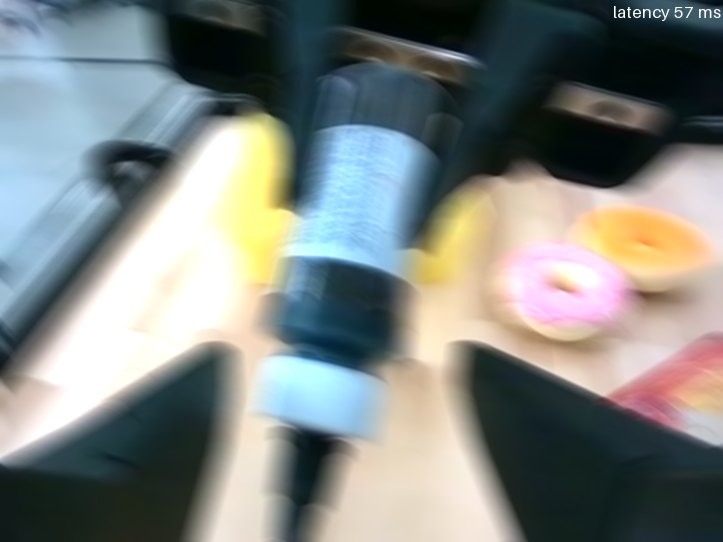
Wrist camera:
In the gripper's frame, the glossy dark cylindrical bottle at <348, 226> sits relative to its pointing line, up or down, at 3 cm up.
